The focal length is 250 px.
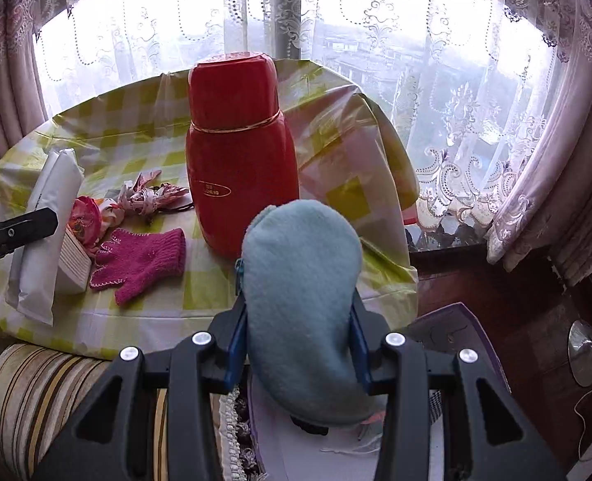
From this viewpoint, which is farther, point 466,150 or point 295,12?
point 466,150

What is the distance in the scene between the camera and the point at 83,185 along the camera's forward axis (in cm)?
44.5

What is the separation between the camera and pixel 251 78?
0.601 ft

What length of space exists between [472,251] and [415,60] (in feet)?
3.047

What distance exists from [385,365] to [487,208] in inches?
48.30

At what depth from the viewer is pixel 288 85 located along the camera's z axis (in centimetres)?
49.4

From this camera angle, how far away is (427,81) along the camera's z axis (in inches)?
21.95

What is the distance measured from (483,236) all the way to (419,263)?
379 millimetres

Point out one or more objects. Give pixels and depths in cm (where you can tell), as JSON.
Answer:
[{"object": "magenta knit glove", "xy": [140, 258], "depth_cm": 30.6}, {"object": "tall red flask", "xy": [237, 153], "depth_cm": 21.8}, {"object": "light blue fleece pouch", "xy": [300, 314], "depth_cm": 8.9}, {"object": "striped cushion", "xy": [41, 384]}]

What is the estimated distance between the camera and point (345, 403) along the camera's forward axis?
83mm

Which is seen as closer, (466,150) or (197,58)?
(197,58)

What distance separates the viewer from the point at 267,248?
0.103 m

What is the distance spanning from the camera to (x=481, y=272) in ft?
3.318

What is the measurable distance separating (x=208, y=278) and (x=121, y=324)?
13.3cm

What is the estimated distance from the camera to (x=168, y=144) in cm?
52.2

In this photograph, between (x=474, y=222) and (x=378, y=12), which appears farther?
(x=474, y=222)

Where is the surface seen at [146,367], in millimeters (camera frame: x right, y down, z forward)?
(-49, 43, 66)

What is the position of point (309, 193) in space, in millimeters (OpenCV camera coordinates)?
(21, -75, 397)
